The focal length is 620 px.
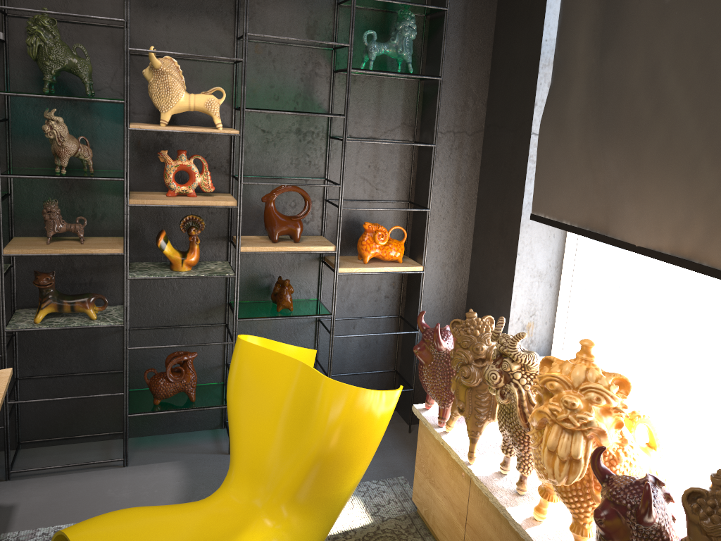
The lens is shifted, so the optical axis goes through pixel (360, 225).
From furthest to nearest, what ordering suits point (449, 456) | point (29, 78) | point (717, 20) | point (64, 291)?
point (64, 291)
point (29, 78)
point (449, 456)
point (717, 20)

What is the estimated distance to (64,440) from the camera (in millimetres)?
3137

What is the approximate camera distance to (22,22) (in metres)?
2.73

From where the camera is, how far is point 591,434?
1644 millimetres

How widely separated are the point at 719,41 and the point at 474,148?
148 centimetres

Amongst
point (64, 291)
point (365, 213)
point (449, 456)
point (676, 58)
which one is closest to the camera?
point (676, 58)

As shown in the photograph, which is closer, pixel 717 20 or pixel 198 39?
pixel 717 20

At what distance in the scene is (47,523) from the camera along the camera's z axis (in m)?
2.56

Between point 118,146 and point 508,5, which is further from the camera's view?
point 508,5

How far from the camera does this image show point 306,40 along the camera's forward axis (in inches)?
113

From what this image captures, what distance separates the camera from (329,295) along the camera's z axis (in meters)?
3.46

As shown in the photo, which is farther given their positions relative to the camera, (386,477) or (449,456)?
(386,477)

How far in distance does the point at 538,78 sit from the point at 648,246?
3.36 ft

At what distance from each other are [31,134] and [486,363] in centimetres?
223

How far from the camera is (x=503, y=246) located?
10.5ft

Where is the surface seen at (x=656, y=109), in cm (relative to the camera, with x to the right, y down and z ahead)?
(106, -41, 223)

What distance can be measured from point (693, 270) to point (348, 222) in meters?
1.78

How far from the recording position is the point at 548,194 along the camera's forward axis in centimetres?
285

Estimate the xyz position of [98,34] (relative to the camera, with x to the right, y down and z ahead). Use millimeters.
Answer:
(-1194, -867, 2836)

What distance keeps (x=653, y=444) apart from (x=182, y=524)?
1.51 metres

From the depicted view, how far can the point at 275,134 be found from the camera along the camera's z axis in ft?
10.5

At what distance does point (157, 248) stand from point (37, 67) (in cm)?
98

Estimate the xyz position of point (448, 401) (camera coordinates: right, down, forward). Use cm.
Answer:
(35, 70, 247)
